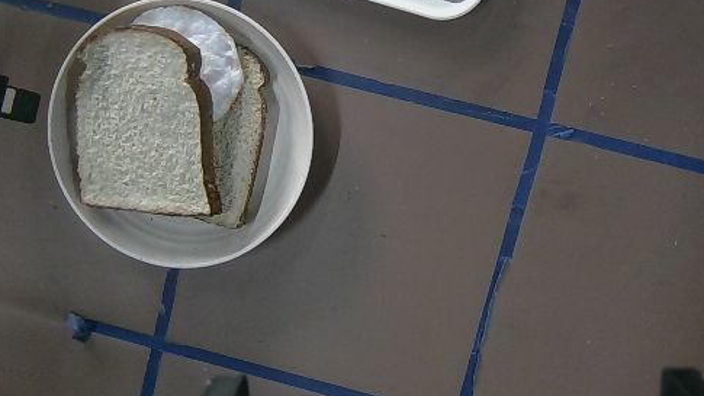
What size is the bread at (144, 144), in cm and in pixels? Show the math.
Physical span: about 13.3 cm
Edge pixels: (133, 26), (151, 212)
Apparent span = sqrt((151 - 133)^2 + (212 - 26)^2) = 187 px
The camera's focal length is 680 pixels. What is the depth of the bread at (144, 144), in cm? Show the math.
Depth = focal length * physical span / apparent span = 680 * 13.3 / 187 = 48.4 cm
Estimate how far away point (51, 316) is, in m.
0.538
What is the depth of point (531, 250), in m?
0.505
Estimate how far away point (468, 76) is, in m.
0.497
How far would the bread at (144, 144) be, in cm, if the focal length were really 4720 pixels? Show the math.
Depth = focal length * physical span / apparent span = 4720 * 13.3 / 187 = 335.7 cm
